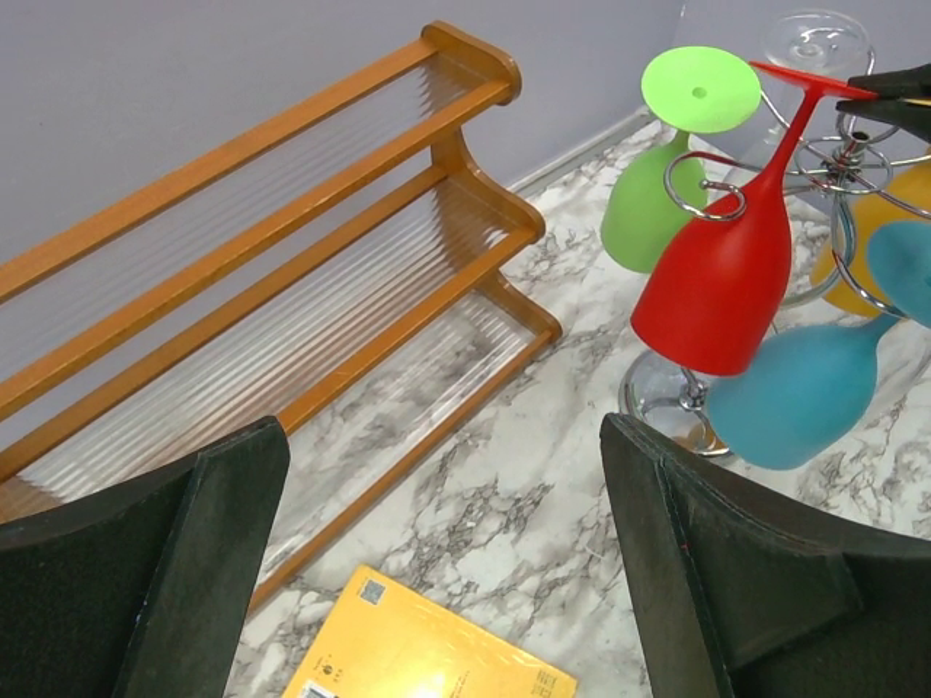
Prompt: Tell me the along-axis distance from the gripper's tips to the yellow book @ (386, 643). Say it as you would aloud.
Response: Forty-three millimetres.

Prompt: For alignment with the yellow book @ (386, 643), would you move the gripper left or right?
Response: Left.

